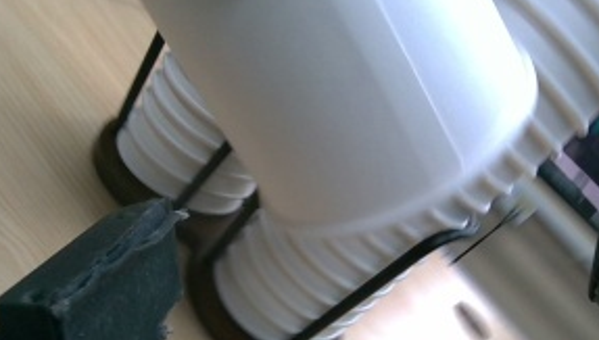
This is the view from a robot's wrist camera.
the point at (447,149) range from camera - 9.9 cm.
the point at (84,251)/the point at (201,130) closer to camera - The point at (84,251).
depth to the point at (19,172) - 23.9 cm.
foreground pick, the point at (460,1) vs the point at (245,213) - The point at (460,1).
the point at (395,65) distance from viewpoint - 9.2 cm.
